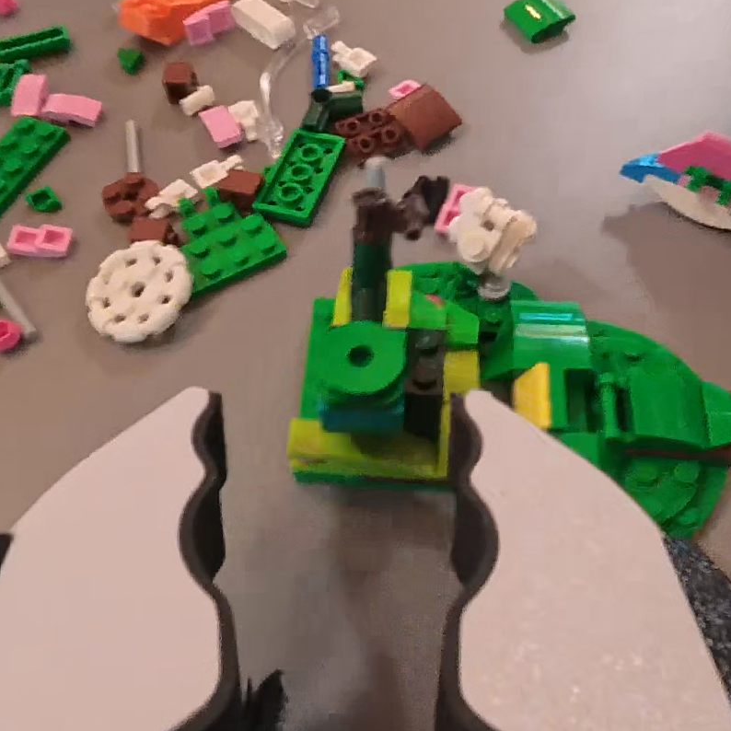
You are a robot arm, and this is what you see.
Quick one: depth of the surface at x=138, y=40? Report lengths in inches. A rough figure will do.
10 in
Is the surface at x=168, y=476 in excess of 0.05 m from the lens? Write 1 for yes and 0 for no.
1
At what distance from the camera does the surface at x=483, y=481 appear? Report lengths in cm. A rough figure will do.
10 cm
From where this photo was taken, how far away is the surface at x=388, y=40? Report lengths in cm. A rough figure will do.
26 cm
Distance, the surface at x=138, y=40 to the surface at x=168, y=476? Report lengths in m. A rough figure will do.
0.21 m
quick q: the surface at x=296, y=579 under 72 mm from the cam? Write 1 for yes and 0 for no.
0
